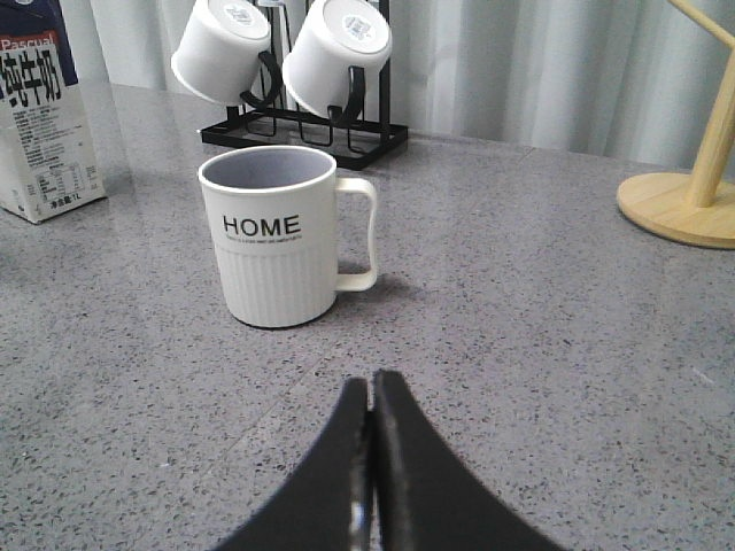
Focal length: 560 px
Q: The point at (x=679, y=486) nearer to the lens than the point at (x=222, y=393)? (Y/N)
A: Y.
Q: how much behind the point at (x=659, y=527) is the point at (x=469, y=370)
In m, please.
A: 0.087 m.
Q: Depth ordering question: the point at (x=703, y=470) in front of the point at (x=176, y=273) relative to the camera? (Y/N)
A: Y.
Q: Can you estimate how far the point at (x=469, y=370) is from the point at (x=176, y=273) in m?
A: 0.232 m.
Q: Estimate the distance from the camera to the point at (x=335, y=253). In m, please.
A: 0.363 m.
